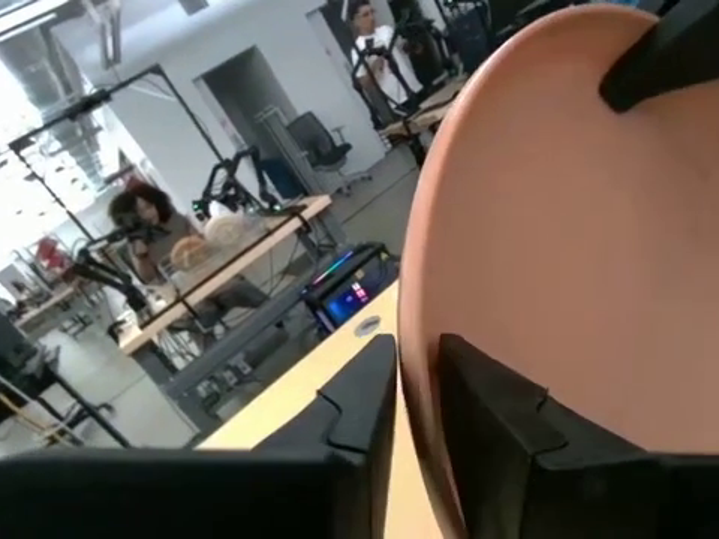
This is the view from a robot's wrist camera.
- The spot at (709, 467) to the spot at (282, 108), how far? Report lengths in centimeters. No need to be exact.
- 569 cm or so.
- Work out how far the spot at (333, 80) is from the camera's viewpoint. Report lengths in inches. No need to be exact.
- The spot at (333, 80) sits about 211 in away.
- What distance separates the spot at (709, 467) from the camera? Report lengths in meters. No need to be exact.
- I'd estimate 0.03 m.
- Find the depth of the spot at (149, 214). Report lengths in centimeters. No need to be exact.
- Maybe 277 cm.
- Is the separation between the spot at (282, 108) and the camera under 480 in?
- Yes.
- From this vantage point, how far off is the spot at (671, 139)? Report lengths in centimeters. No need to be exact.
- Close to 16 cm.
